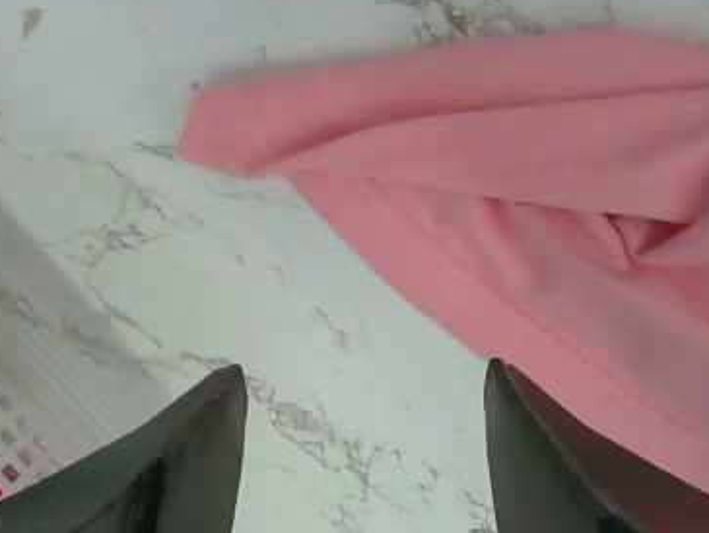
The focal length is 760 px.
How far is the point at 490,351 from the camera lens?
265 mm

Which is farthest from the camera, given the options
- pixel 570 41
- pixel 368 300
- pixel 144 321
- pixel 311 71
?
pixel 144 321

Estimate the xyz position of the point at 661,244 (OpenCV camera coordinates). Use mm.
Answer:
(93, -7, 229)

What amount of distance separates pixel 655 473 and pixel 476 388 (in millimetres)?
182

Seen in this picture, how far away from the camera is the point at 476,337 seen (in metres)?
0.265

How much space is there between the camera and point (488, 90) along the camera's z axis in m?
0.232

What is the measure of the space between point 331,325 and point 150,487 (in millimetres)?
189

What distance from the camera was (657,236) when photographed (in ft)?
0.755

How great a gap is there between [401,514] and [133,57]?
198 mm

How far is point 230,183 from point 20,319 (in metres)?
0.114

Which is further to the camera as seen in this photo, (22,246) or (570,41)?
(22,246)

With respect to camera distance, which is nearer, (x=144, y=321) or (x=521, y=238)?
(x=521, y=238)

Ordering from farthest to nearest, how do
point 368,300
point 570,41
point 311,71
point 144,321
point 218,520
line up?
1. point 144,321
2. point 368,300
3. point 311,71
4. point 570,41
5. point 218,520

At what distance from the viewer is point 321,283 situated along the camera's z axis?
27.3cm

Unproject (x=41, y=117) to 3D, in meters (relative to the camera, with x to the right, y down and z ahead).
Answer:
(-0.112, -0.053, 0.275)

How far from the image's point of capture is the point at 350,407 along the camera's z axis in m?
0.288

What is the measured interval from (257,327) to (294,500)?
7.9 cm

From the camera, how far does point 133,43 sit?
0.257 metres

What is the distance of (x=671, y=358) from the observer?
25.1 cm

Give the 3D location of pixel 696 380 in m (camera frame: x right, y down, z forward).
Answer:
(0.115, 0.038, 0.251)

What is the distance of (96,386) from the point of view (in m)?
0.314

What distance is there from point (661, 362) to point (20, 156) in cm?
24.0
